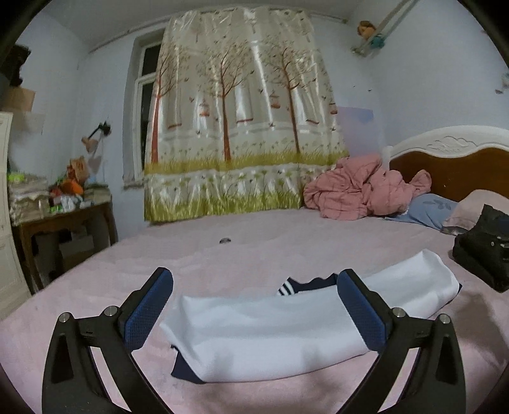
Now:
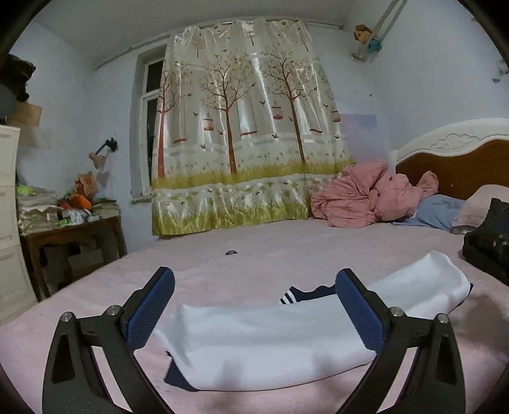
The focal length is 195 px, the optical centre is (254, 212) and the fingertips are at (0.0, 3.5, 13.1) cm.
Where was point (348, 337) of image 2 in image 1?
[345, 329]
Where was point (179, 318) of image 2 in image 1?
[182, 310]
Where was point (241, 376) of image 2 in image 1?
[246, 368]
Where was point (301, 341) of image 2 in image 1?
[301, 333]
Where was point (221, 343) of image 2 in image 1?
[225, 335]
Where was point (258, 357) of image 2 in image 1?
[260, 348]
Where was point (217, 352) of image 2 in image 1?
[221, 344]
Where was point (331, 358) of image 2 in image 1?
[330, 349]
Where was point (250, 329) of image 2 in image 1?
[252, 321]
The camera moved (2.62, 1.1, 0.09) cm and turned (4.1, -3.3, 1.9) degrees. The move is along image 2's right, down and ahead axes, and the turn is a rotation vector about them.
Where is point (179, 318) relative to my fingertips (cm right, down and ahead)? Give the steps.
Same point in image 1: (182, 310)
Lens distortion: too large to triangulate
Depth ~ 29.6 cm
Right of the camera ~ -13.4 cm
Down from the camera ~ 19.2 cm
Offset = (right, down, depth) - fingertips = (-13.4, 19.2, 29.6) - (0.0, 3.5, 13.1) = (-13.4, 15.7, 16.5) cm
Between the fingers? no
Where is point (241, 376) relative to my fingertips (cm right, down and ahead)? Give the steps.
Same point in image 1: (246, 368)
Lens distortion: too large to triangulate
Depth ~ 19.1 cm
Right of the camera ~ -1.6 cm
Down from the camera ~ 21.9 cm
Offset = (right, down, depth) - fingertips = (-1.6, 21.9, 19.1) - (0.0, 3.5, 13.1) = (-1.6, 18.4, 6.0) cm
Between the fingers? no
